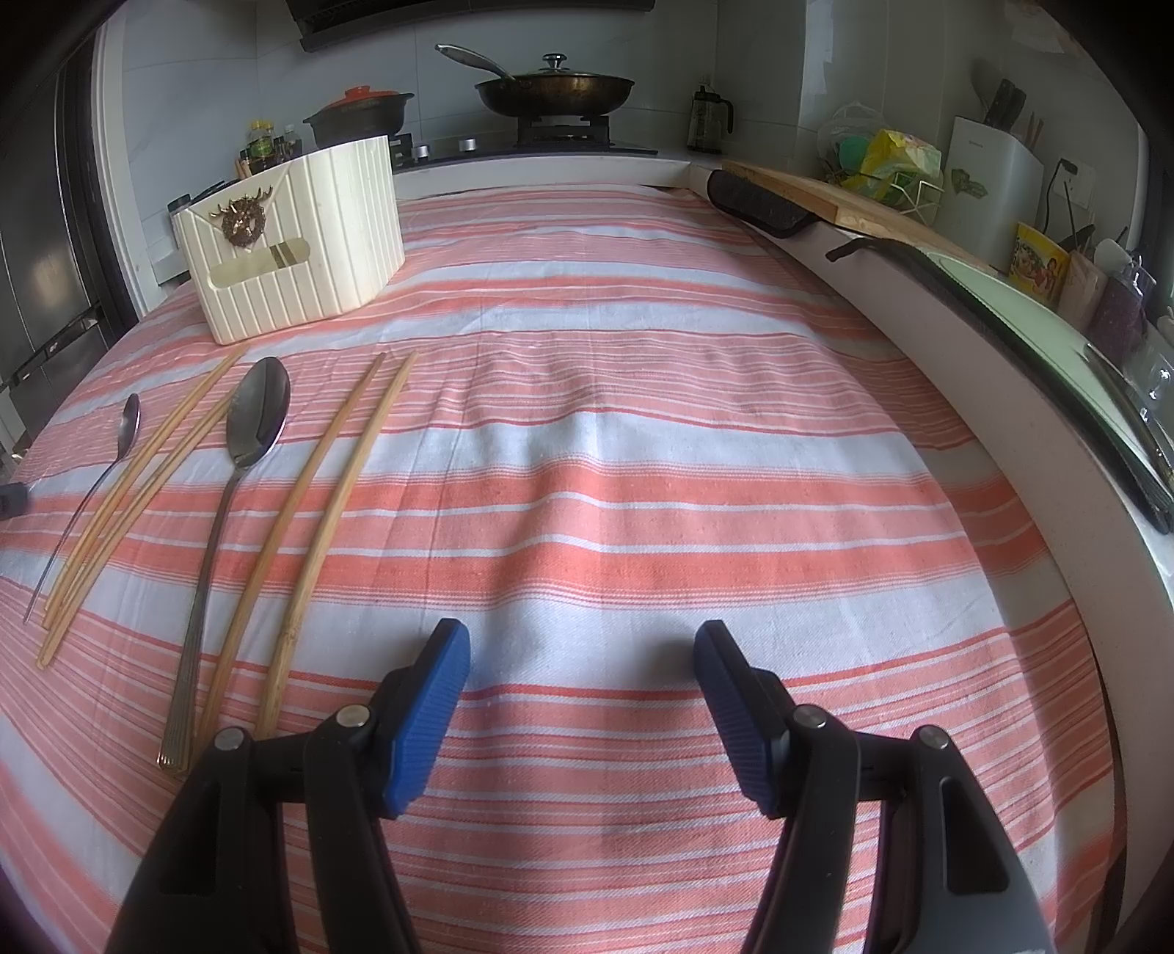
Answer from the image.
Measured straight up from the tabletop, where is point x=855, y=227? ~6.2 cm.
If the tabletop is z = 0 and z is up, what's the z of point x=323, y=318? ~0.0 cm.
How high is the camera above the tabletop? ~11.5 cm.
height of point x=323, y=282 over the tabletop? ~2.8 cm.
